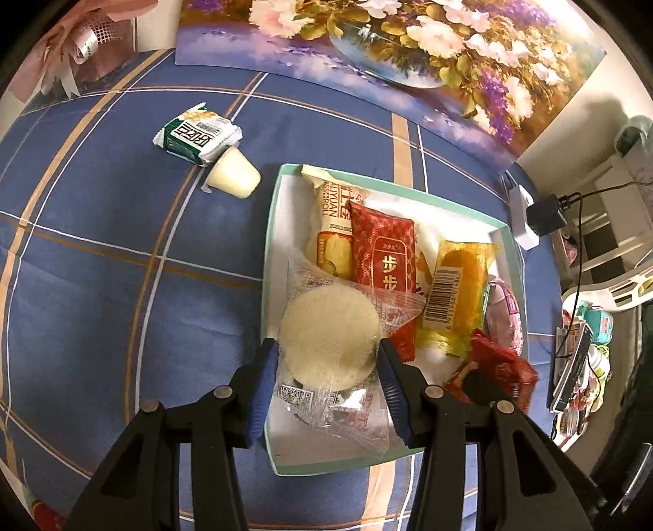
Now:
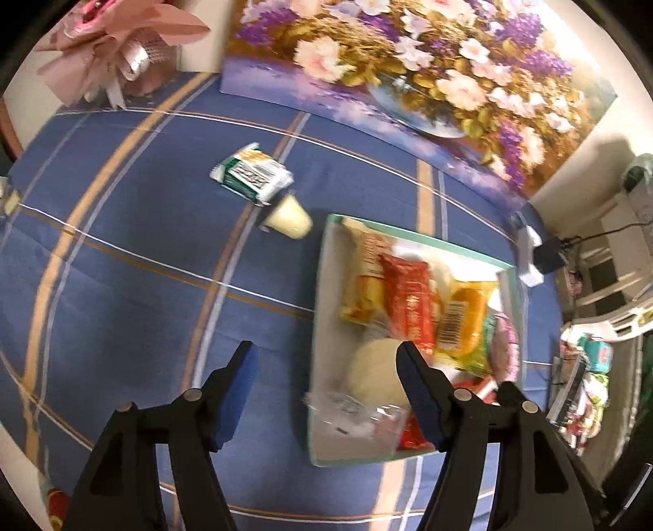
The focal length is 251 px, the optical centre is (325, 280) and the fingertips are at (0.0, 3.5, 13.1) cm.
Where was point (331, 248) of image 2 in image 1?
[285, 204]
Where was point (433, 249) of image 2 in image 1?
[414, 203]
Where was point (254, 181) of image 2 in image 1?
[196, 139]
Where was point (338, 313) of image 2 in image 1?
[294, 282]
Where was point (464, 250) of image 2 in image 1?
[450, 204]
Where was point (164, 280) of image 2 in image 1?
[105, 261]
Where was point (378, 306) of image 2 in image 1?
[344, 270]
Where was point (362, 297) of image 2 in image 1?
[322, 259]
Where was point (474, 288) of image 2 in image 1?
[469, 251]
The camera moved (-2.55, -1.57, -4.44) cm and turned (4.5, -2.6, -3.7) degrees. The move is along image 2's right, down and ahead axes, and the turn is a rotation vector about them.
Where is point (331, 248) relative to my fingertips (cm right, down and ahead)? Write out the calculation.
In image 1: (285, 204)
Lens distortion: small
With the camera's turn undone = (285, 204) rotated by (-4.5, 2.6, 3.7) degrees = (302, 223)
Disparity in x = 302 − 331 = -29 px
Pixels from centre = 302 − 325 = -23 px
Depth = (focal length × move right − pixels from centre × move ahead) / disparity = (251 × (-2.55) − (-23) × (-4.44)) / (-29) = (-640.05 − 102.12) / (-29) = -742.17 / (-29) = 25.6 cm
Right of the camera = (x − centre x) × depth / focal length = (331 − 325) × 25.6 / 251 = 0.6 cm
Down from the camera = (y − centre y) × depth / focal length = (248 − 280) × 25.6 / 251 = -3.3 cm
From the fingertips = (right, down, depth) − fingertips = (0.6, -3.3, 25.6) − (0.0, 3.5, 13.1) = (0.6, -6.8, 12.5) cm
Would the fingertips close on that exact spot? no
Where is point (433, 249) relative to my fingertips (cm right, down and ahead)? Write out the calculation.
In image 1: (414, 203)
Lens distortion: too large to triangulate
Estimated depth ≈ 28.2 cm
Right of the camera ≈ 13.1 cm
Down from the camera ≈ -3.7 cm
From the fingertips = (right, down, depth) − fingertips = (13.1, -3.7, 28.2) − (0.0, 3.5, 13.1) = (13.1, -7.2, 15.1) cm
Would the fingertips close on that exact spot? no
